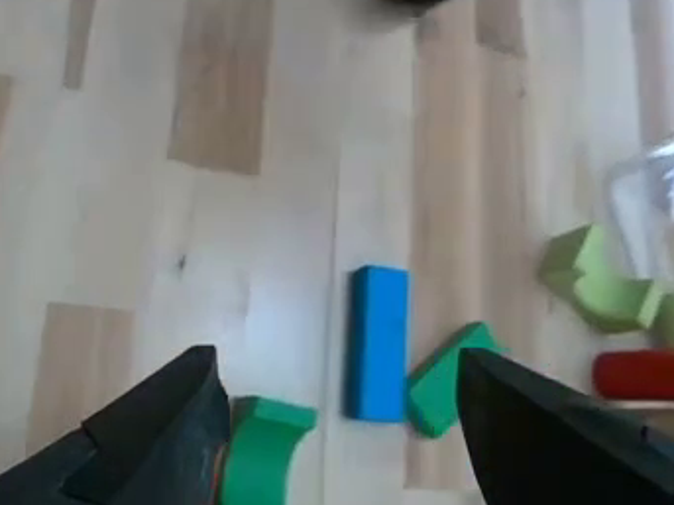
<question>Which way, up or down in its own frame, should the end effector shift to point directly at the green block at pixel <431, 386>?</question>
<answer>down</answer>
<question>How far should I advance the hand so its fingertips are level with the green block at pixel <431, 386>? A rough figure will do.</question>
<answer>17 cm</answer>
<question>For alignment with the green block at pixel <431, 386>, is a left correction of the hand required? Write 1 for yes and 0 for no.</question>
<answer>0</answer>
